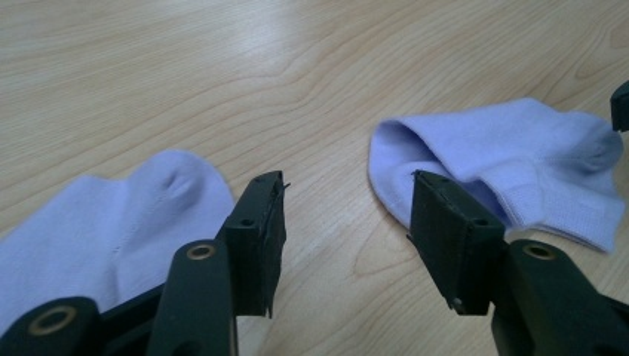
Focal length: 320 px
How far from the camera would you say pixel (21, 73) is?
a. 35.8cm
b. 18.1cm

b

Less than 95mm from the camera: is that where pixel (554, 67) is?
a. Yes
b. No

b

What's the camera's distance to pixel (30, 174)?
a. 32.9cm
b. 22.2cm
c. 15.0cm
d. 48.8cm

c

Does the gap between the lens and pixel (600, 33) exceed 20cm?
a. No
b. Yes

b

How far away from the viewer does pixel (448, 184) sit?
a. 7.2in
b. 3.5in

b

